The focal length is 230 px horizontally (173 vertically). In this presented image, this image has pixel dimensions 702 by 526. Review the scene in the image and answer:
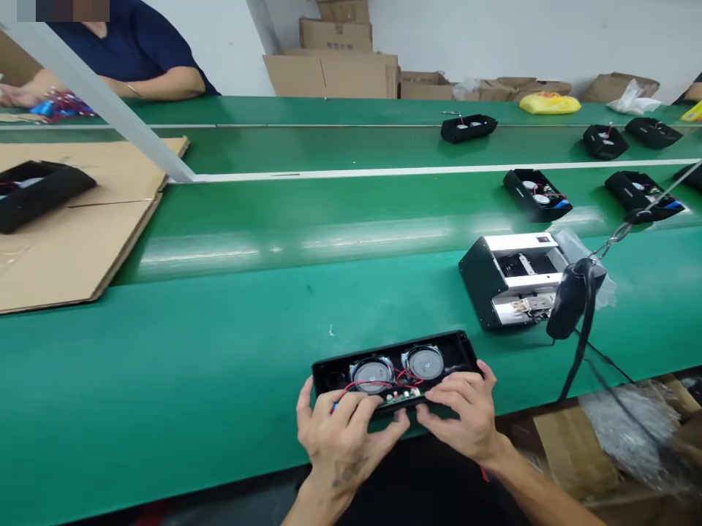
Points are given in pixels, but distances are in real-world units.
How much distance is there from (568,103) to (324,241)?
144.6 centimetres

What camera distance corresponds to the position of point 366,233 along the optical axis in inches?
22.34

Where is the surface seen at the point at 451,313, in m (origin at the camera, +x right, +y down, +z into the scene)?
(0.188, 0.127, 0.405)

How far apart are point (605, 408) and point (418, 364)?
2.716 ft

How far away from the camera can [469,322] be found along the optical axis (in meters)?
0.389

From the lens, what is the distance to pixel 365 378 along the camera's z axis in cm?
32.6

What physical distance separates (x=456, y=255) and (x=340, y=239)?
0.279 m

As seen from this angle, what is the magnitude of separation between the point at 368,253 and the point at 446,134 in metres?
0.767

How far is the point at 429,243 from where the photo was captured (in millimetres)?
520

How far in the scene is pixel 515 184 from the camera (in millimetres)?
561

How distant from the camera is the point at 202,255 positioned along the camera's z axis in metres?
0.591

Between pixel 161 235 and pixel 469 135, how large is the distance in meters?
1.052

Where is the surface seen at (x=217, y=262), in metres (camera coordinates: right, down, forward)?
(-0.269, -0.002, 0.571)

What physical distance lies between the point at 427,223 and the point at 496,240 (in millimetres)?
251

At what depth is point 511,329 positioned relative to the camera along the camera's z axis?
365 mm

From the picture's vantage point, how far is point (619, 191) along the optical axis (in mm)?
534

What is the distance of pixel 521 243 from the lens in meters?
0.320

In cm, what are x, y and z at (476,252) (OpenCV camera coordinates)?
(21.6, -2.5, 36.0)
